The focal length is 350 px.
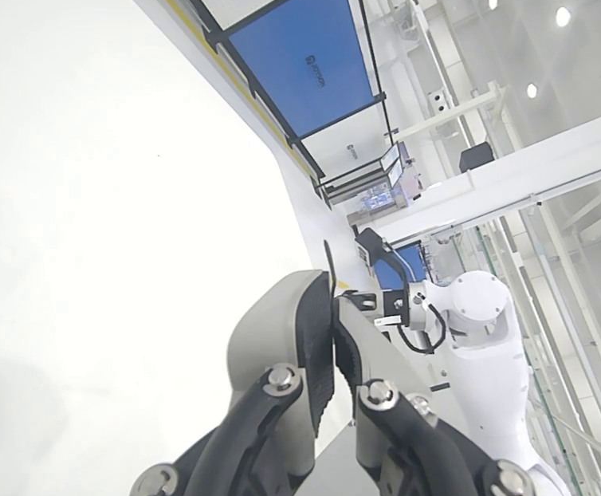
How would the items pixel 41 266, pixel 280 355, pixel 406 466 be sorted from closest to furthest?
1. pixel 406 466
2. pixel 280 355
3. pixel 41 266

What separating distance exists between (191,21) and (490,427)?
2.305 metres

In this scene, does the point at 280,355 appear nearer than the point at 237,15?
Yes

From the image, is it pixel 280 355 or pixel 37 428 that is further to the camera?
pixel 37 428

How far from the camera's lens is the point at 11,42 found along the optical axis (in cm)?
26.6

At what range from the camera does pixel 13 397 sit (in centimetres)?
17.9

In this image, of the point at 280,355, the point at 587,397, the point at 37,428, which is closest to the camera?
the point at 280,355

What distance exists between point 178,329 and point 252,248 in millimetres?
217

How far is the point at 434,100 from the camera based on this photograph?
4.197m

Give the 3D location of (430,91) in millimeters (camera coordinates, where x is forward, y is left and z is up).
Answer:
(4251, -1562, 1803)

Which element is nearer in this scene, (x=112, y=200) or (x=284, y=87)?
(x=112, y=200)

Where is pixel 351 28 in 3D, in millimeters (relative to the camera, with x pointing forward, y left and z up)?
(2150, -308, 1235)

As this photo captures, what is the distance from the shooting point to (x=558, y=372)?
4078mm

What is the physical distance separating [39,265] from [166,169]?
18.6 cm

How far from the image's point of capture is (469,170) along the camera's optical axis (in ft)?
10.479

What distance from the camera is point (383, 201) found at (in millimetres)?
3771

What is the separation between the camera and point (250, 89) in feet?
8.017

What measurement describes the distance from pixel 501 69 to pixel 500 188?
6.488ft

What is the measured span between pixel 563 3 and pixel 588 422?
179.74 inches

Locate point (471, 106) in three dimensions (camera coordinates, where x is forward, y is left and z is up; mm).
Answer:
(3932, -1908, 1526)

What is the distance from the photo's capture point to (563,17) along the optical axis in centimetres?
329.2

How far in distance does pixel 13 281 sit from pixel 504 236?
489.8 cm

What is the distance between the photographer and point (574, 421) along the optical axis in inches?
157.03
